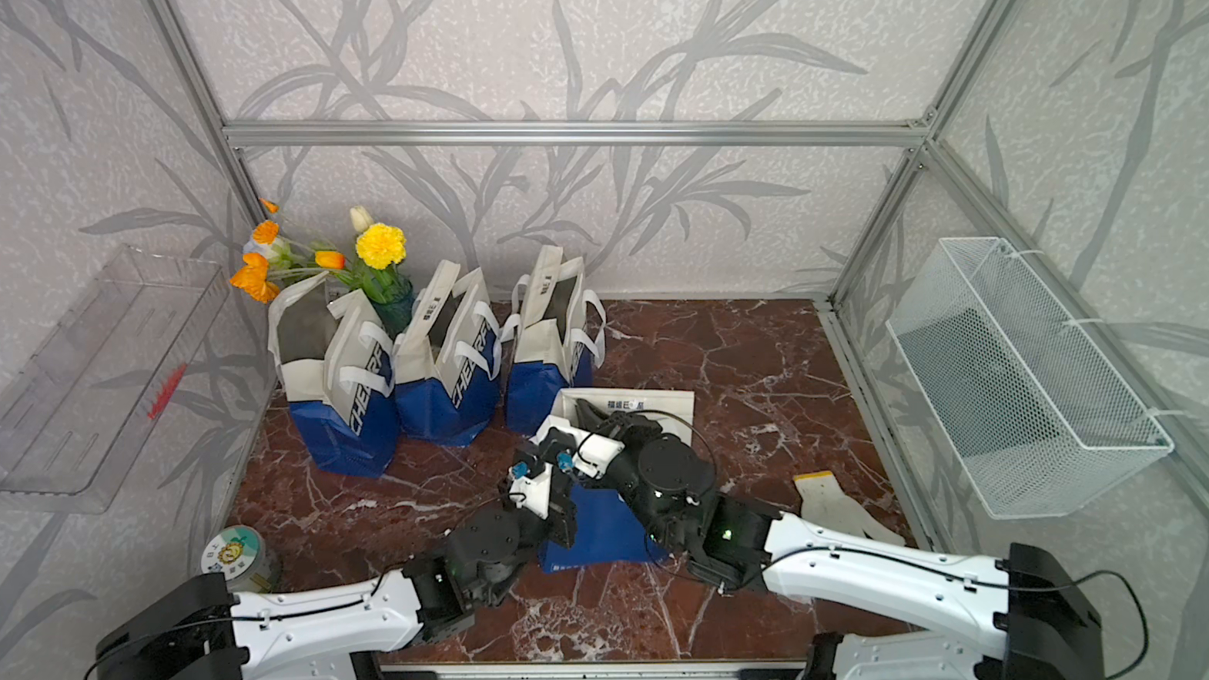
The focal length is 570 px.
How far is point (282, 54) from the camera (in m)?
0.880
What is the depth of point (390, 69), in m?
0.901
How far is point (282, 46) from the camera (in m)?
0.870
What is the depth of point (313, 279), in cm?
85.6
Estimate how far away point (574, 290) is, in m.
0.879
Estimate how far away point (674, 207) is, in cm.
111.2
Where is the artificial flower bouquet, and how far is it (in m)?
(270, 262), 0.928 m
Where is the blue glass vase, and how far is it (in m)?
(393, 294), 0.996 m
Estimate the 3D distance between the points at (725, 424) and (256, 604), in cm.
80.2
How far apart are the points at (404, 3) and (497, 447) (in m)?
0.711
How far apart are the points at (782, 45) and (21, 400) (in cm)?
110.5
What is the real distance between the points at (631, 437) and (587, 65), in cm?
61.0
